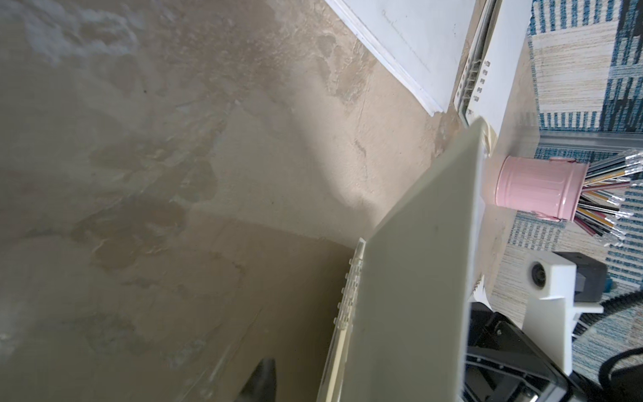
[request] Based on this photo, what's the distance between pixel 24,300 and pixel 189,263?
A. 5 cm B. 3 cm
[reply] A. 5 cm
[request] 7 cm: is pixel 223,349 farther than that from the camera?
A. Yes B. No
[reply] A. Yes
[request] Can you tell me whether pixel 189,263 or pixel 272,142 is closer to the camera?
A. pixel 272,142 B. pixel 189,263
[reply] B. pixel 189,263
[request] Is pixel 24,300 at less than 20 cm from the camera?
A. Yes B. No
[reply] A. Yes
